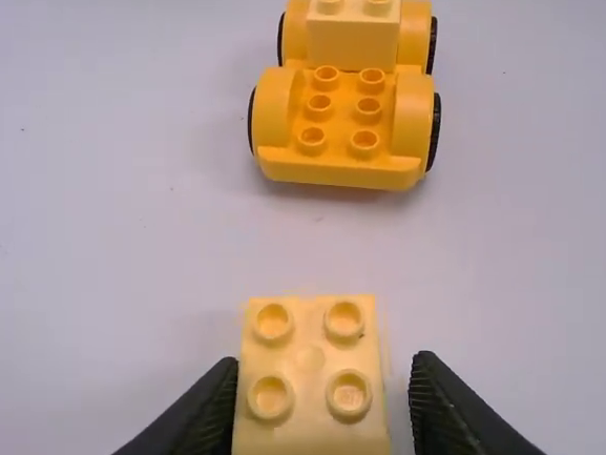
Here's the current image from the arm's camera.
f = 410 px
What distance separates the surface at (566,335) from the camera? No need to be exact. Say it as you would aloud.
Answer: eleven centimetres
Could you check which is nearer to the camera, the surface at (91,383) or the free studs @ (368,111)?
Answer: the surface at (91,383)
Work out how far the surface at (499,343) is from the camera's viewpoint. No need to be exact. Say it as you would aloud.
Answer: eleven centimetres
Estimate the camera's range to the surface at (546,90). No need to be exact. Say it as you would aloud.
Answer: seventeen centimetres
